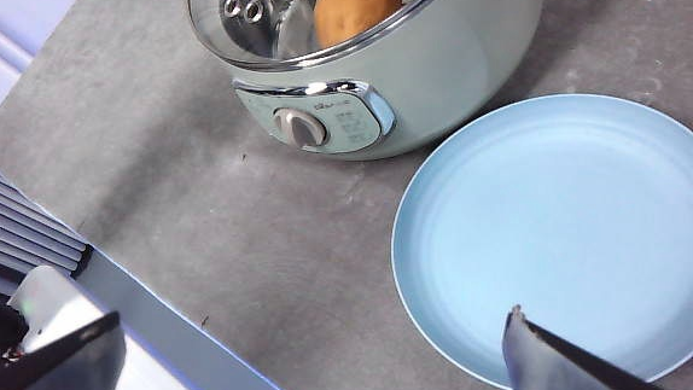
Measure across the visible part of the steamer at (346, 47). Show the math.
True size ≈ 22.6 cm
Edge pixels: (207, 47), (526, 47)
Size in the image = 526 − 207 = 319 px
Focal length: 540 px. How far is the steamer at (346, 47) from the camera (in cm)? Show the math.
Depth = focal length × true size ÷ size in the image = 540 × 22.6 ÷ 319 = 38.3 cm
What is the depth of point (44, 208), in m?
0.638
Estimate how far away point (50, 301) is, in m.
0.575
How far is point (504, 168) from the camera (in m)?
0.389
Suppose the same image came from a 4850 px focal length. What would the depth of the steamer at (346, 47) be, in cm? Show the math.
Depth = focal length × true size ÷ size in the image = 4850 × 22.6 ÷ 319 = 343.6 cm
